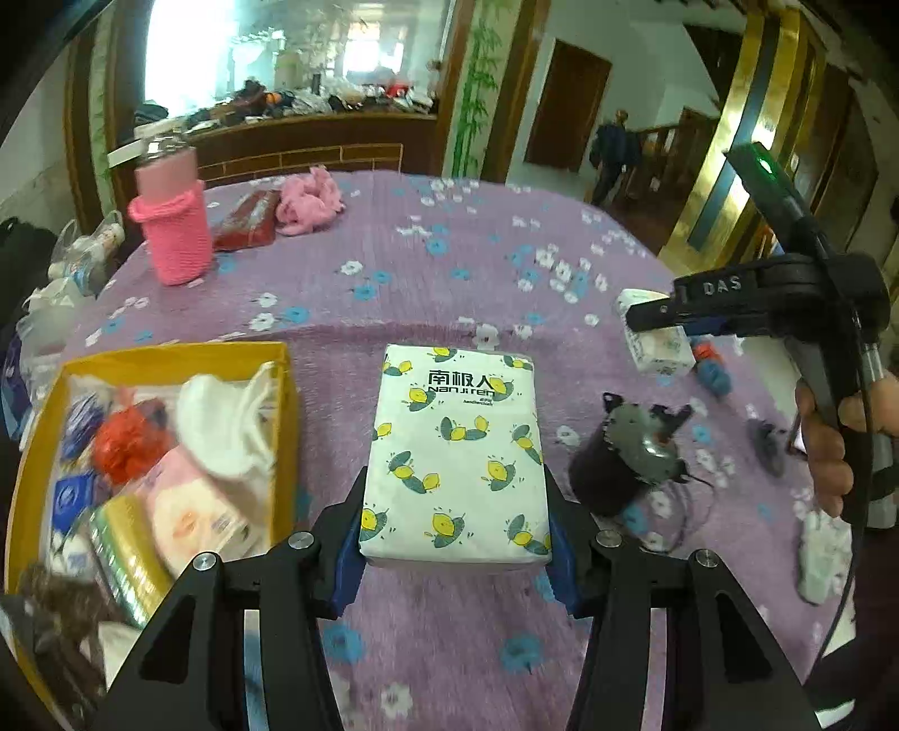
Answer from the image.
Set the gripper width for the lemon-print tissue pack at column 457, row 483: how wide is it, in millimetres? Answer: around 52 millimetres
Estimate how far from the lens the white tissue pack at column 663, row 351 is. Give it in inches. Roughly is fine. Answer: around 8 inches
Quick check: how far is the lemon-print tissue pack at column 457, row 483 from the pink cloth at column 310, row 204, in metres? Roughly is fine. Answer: around 0.41 metres
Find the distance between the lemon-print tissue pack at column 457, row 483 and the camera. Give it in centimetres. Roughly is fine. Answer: around 10 centimetres
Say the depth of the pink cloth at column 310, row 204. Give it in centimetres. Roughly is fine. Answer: around 37 centimetres
